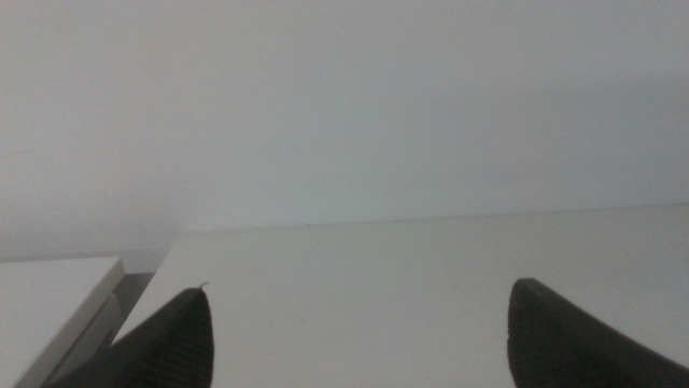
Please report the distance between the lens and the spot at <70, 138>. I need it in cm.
About 61.0 centimetres.
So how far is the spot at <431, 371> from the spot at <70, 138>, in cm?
About 51.2 centimetres.
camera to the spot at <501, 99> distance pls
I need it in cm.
About 60.9 centimetres.
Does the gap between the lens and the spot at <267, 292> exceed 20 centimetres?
Yes.
